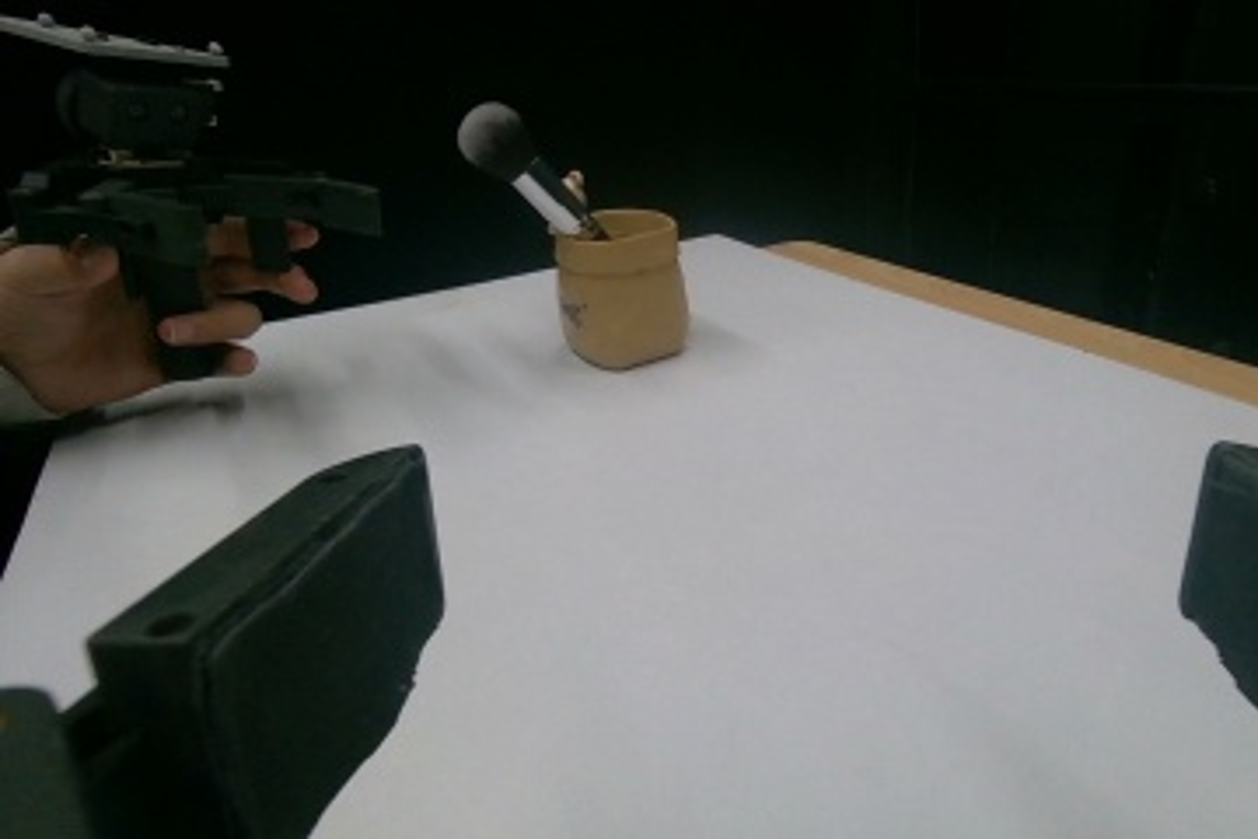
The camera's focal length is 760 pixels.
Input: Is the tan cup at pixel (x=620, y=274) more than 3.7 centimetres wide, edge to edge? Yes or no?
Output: Yes.
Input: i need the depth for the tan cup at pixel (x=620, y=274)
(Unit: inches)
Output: 16.5 inches, roughly.
